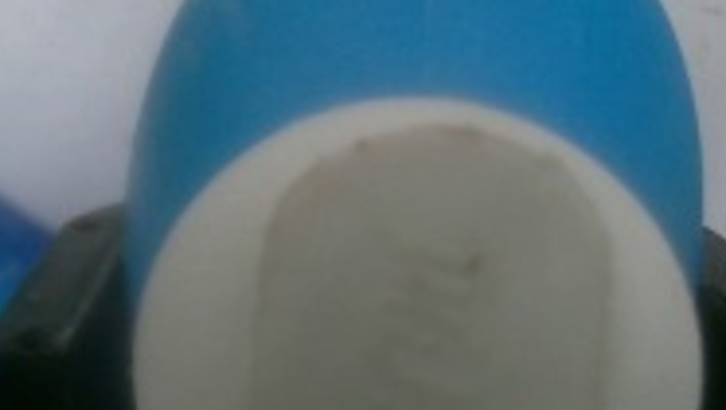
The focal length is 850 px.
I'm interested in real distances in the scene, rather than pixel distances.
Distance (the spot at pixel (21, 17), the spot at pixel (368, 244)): 14.0 in
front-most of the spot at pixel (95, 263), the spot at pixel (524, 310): The spot at pixel (524, 310)
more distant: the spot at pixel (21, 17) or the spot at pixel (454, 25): The spot at pixel (21, 17)
